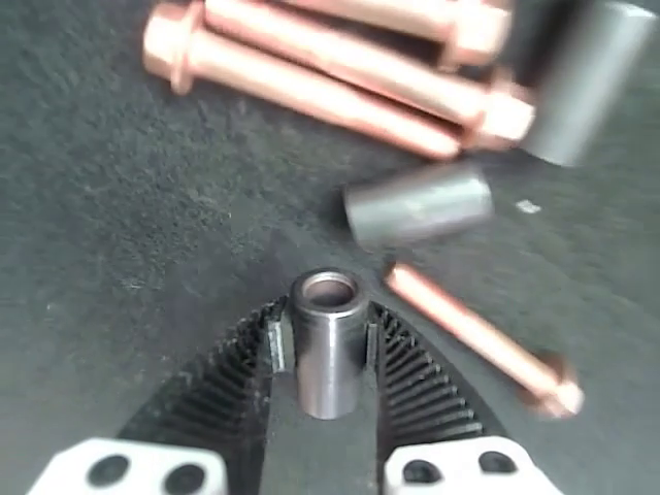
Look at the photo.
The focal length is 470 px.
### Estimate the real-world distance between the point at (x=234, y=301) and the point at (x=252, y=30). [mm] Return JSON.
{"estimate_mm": 90}

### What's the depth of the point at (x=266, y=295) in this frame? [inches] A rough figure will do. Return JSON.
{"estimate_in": 6}

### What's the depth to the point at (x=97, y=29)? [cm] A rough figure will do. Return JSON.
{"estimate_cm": 12}

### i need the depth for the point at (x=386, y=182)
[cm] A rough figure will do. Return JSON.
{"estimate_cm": 13}

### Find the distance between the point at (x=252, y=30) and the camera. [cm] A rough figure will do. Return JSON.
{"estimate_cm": 11}

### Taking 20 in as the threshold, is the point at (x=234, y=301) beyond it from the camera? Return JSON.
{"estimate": false}

